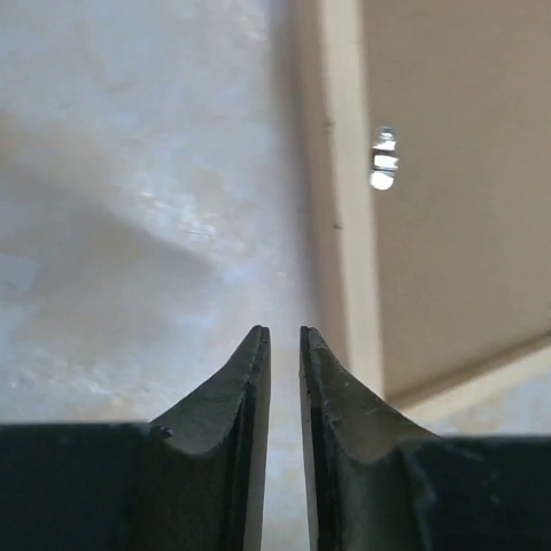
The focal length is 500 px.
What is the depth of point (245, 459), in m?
0.067
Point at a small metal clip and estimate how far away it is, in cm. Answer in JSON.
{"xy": [386, 142], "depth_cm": 19.8}
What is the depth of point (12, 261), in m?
0.152
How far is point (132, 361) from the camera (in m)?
0.177
